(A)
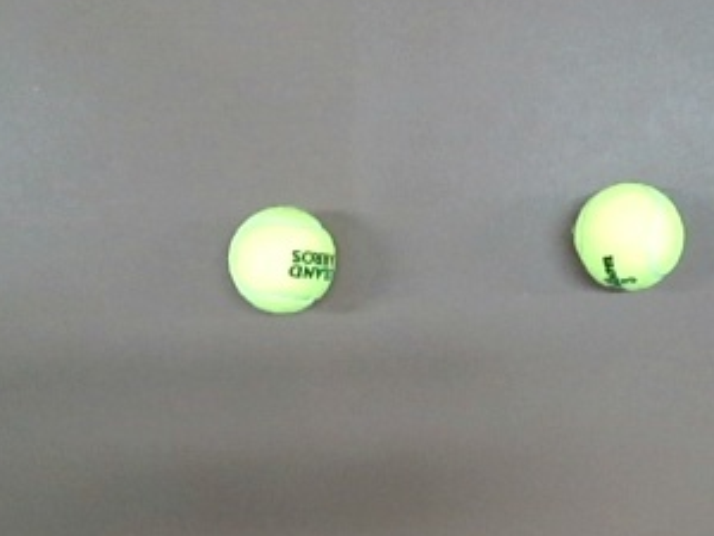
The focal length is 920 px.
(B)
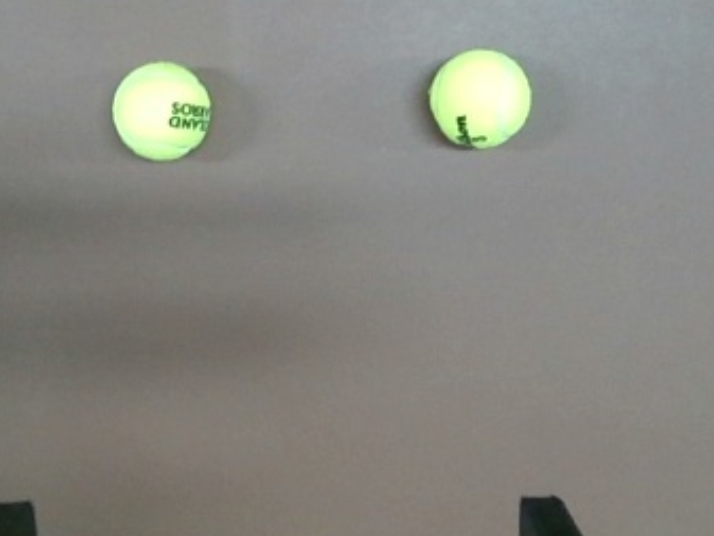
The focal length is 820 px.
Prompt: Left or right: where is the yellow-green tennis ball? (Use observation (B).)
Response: left

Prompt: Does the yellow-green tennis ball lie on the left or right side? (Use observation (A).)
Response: right

